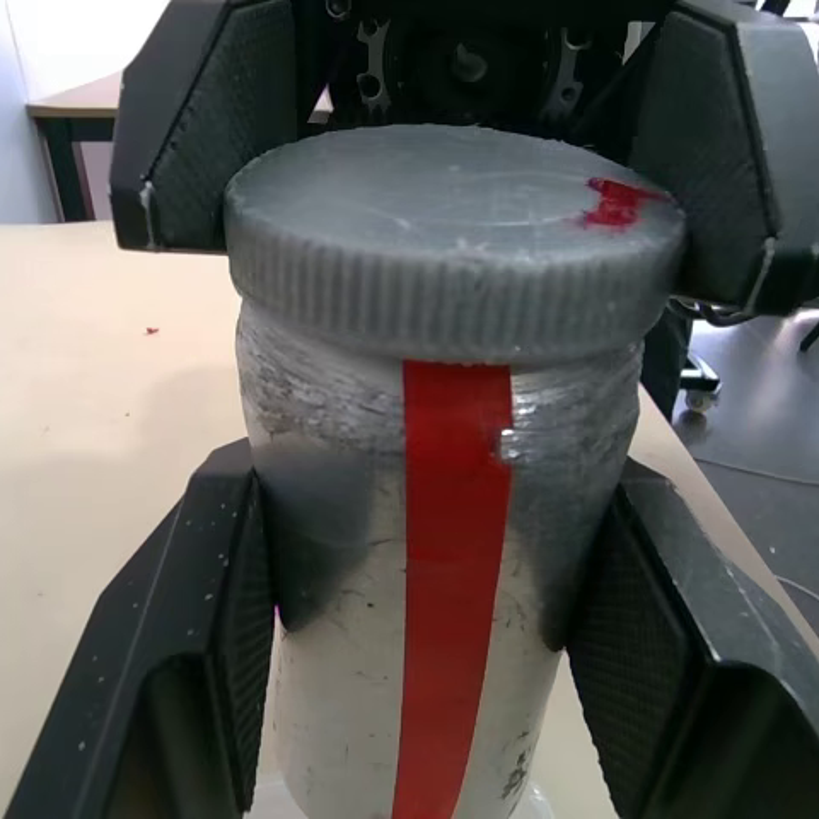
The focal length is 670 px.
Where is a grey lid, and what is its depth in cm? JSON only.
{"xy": [430, 243], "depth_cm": 5.6}
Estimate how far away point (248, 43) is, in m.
0.073
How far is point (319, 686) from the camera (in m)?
0.083
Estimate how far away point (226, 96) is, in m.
0.068
